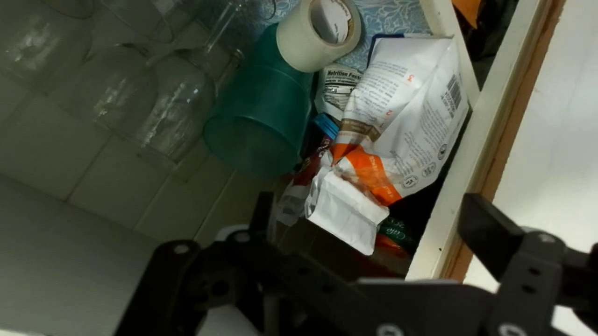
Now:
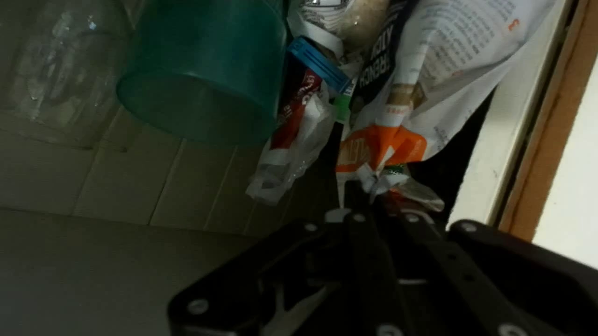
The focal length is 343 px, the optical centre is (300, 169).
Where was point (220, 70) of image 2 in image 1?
[267, 118]
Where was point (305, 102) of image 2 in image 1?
[321, 155]
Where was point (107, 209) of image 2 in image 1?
[160, 231]
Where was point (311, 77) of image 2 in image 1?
[327, 140]
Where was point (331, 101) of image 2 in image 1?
hidden
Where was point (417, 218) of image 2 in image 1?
on the gripper
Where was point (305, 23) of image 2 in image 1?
[326, 103]
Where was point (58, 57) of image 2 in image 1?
[171, 107]
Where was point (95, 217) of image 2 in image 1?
[150, 235]
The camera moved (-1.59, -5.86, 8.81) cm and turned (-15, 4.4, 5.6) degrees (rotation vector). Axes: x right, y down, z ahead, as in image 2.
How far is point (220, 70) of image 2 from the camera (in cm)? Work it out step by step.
Same point in image 1: (267, 118)
Lens distortion: small
Corrected for the turn = (267, 118) rotated by (15, -4.4, -5.6) degrees = (226, 24)
Shift in y = 24 - 70 = -46 px
Pixels from centre = 24 - 169 = -145 px
Depth = (focal length × move down - pixels from centre × move ahead) / shift = (343 × (-5.86) - (-145) × 8.81) / (-46) = (-2009.98 - (-1277.45)) / (-46) = -732.53 / (-46) = 15.9 cm
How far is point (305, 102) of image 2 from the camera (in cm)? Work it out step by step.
Same point in image 1: (321, 155)
Lens distortion: small
Corrected for the turn = (321, 155) rotated by (15, -4.4, -5.6) degrees = (289, 61)
Shift in y = 61 - 102 = -41 px
Pixels from centre = 61 - 169 = -108 px
Depth = (focal length × move down - pixels from centre × move ahead) / shift = (343 × (-5.86) - (-108) × 8.81) / (-41) = (-2009.98 - (-951.48)) / (-41) = -1058.5 / (-41) = 25.8 cm
